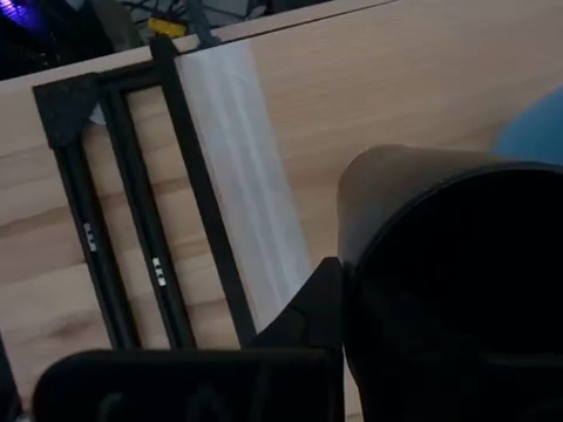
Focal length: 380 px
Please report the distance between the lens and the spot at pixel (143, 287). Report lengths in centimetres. 40.2 centimetres
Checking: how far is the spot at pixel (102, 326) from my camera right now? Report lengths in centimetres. 40.1 centimetres
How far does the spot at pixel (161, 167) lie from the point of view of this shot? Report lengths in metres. 0.404 metres
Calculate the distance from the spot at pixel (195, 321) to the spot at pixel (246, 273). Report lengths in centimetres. 18.5 centimetres
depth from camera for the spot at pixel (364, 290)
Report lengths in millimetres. 83 millimetres
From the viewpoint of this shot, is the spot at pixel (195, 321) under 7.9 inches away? no
